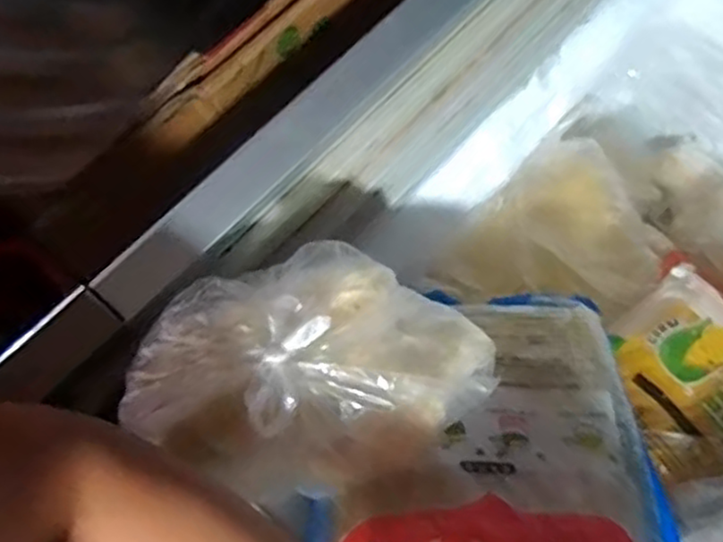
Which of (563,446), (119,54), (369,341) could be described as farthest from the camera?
(119,54)

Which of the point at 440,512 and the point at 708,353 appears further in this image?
the point at 708,353

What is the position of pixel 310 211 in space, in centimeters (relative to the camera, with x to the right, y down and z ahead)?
(-3.5, -4.2, 50.9)

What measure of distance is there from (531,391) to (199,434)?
223mm

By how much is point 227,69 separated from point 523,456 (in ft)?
1.200

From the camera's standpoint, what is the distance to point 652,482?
0.462m

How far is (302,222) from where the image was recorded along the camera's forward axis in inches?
19.96

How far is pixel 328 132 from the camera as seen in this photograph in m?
0.485

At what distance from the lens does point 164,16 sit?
850 millimetres

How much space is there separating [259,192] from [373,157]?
0.305 feet

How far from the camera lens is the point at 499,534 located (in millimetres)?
415

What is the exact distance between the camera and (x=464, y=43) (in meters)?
0.530

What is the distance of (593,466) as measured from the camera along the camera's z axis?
45.6 centimetres

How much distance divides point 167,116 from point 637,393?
1.383 feet

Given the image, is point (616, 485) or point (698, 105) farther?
point (698, 105)

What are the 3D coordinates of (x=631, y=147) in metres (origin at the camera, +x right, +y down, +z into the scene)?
(0.396, -0.182, 1.020)

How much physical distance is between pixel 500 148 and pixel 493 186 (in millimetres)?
38

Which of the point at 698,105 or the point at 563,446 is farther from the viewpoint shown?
the point at 698,105

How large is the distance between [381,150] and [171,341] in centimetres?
20.4

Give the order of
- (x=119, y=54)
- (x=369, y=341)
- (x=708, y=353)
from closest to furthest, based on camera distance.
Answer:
(x=369, y=341)
(x=708, y=353)
(x=119, y=54)

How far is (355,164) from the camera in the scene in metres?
0.510

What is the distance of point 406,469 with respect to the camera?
450 mm

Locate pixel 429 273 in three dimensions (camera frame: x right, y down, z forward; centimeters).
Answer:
(5.7, 0.2, 59.2)
